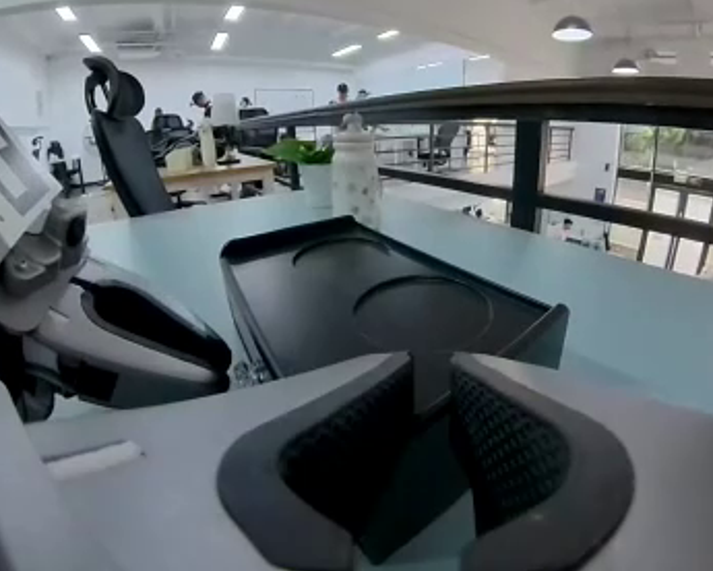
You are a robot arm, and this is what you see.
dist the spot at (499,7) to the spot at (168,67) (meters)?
5.554m

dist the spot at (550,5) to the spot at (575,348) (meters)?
6.207m

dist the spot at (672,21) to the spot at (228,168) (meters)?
6.306m

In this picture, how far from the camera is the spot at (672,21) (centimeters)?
202.2cm

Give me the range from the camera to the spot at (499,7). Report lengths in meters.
3.133m

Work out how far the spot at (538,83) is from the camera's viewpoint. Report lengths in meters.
0.426m

